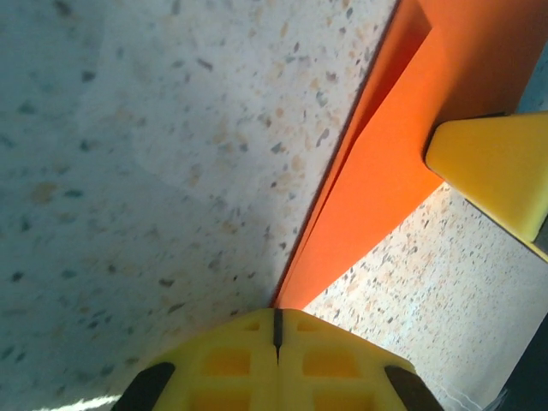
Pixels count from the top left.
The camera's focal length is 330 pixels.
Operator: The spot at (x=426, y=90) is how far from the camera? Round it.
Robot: Around 10 cm
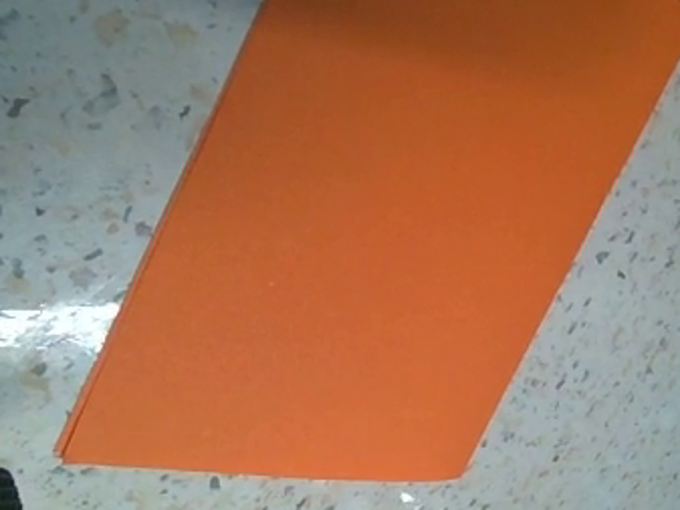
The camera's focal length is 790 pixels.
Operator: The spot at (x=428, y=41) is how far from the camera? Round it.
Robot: Around 12 cm
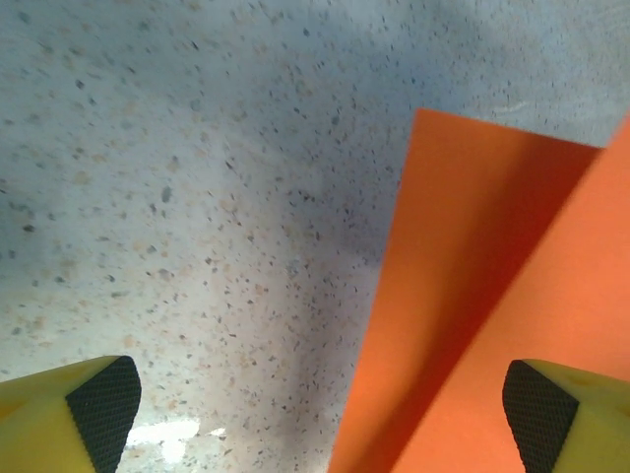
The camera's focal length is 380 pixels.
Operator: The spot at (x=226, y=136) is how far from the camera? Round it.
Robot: Around 15 cm
